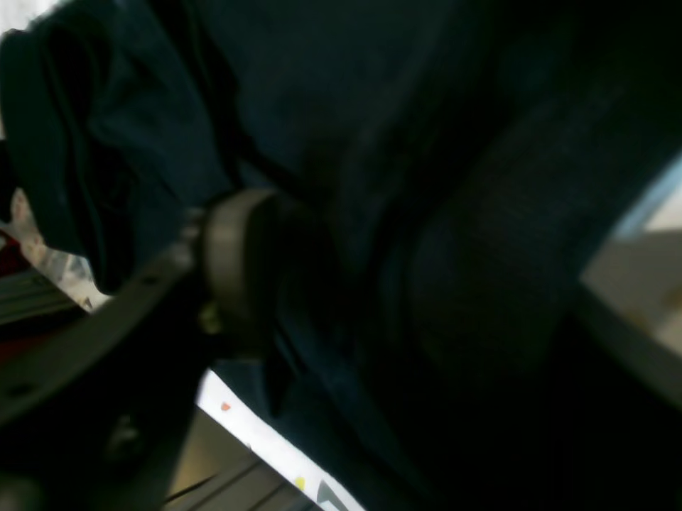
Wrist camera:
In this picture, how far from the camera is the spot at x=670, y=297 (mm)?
Looks like 74 mm.

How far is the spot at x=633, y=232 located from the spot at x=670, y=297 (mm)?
Somewhere around 17 mm.

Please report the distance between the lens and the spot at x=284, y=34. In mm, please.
I'd estimate 123 mm.

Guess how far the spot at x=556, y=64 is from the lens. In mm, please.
I'd estimate 77 mm.

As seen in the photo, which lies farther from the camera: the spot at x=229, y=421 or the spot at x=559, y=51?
I think the spot at x=229, y=421.

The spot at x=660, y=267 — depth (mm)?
Close to 75 mm.

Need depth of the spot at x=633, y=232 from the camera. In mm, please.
That's 71 mm.

